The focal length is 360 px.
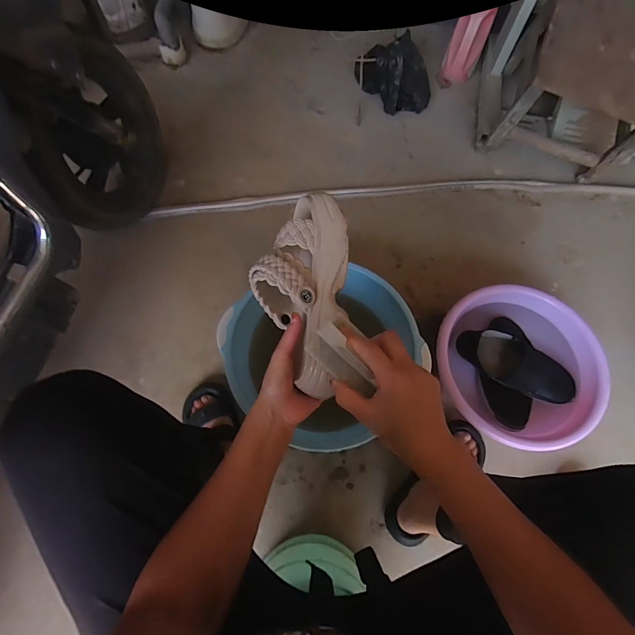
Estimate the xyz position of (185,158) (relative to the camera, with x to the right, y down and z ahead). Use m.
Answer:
(-0.377, -0.455, 1.031)

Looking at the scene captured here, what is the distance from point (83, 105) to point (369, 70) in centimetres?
78.0

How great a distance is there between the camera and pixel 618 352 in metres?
0.868

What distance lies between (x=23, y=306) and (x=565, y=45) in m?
1.197

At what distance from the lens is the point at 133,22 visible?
1161 mm

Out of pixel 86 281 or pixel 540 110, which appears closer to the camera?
pixel 86 281

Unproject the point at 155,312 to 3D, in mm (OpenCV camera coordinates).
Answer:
(-389, -13, 866)

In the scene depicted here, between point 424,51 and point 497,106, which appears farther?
point 424,51

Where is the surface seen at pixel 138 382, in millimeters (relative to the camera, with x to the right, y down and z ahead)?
(-403, 146, 813)

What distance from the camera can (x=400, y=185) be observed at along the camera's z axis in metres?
1.048

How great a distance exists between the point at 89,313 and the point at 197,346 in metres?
0.249

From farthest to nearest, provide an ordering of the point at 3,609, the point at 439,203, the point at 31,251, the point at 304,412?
the point at 439,203 > the point at 3,609 > the point at 31,251 > the point at 304,412

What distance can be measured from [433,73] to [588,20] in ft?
1.534

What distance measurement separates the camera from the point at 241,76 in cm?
119.5

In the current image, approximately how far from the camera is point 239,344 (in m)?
0.699

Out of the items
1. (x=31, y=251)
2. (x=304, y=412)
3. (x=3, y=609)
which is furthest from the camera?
(x=3, y=609)

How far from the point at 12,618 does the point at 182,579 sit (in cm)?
69.6

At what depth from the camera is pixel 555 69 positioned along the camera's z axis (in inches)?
31.94

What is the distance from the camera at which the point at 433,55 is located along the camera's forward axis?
124.1cm

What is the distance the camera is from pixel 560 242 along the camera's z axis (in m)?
1.020

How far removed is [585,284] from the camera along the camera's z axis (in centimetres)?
93.8

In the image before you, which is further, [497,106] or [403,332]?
[497,106]

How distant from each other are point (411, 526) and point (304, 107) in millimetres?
1185
